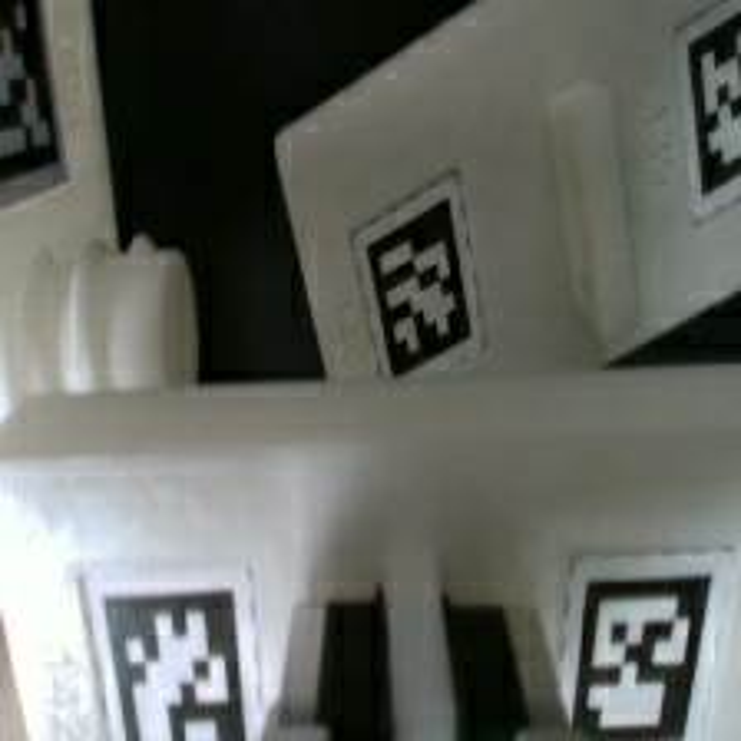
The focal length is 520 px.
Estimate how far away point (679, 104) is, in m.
0.114
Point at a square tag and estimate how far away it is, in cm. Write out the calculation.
Location: (415, 262)
Opposite edges: (364, 289), (472, 269)
Apparent size = √((472 − 364)² + (289 − 269)²) = 110 px
Real size ≈ 2.5 cm
Depth = focal length × real size ÷ apparent size = 520 × 2.5 ÷ 110 = 11.8 cm
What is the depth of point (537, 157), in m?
0.117
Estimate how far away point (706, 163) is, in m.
0.116
